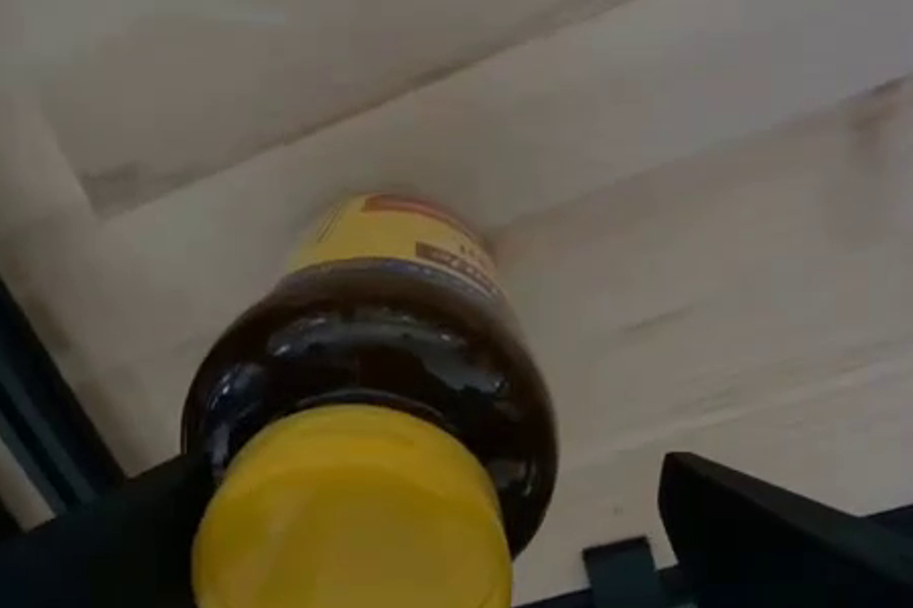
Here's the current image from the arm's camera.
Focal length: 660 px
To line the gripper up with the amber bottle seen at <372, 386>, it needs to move 1.2 cm to the left.
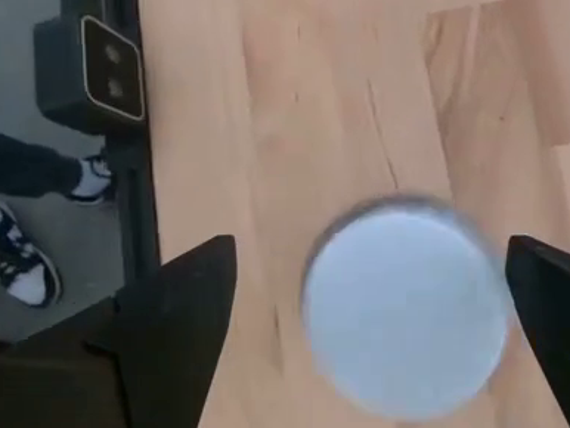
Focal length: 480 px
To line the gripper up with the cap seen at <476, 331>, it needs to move 2.3 cm to the right.
